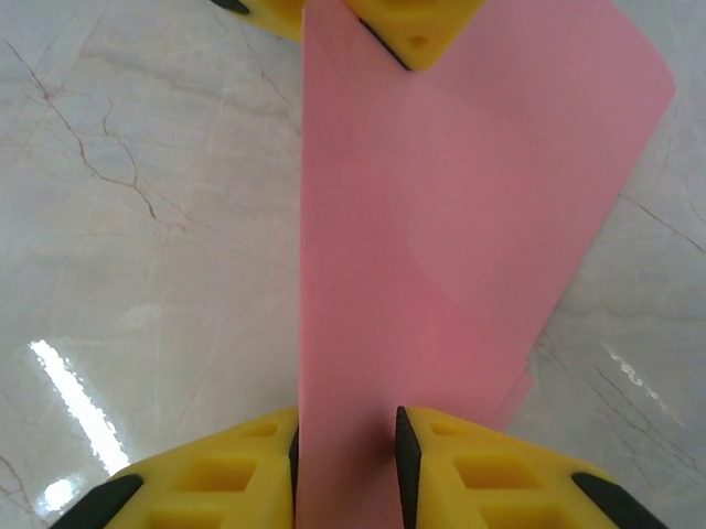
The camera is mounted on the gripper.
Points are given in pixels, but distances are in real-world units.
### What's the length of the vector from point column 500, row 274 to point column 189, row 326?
8.8 centimeters

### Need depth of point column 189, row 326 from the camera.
10.9 centimeters

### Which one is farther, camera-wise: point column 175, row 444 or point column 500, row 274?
point column 500, row 274

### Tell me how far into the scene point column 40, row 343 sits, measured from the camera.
10.7 centimeters

